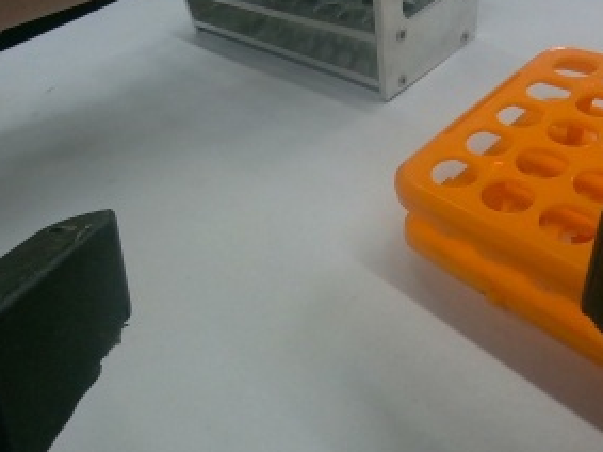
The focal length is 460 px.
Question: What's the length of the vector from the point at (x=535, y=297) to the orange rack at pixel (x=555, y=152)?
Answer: 5.6 cm.

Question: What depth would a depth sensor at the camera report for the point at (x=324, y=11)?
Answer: 30.8 cm.

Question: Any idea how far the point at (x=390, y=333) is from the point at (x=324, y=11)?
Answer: 22.3 cm.

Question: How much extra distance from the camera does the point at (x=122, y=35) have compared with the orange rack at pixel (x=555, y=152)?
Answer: 31.0 cm.

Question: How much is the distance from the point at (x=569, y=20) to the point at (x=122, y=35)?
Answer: 41.0 cm.

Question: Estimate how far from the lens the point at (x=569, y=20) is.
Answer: 32.8 cm.

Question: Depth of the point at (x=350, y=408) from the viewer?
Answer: 17.0 cm.

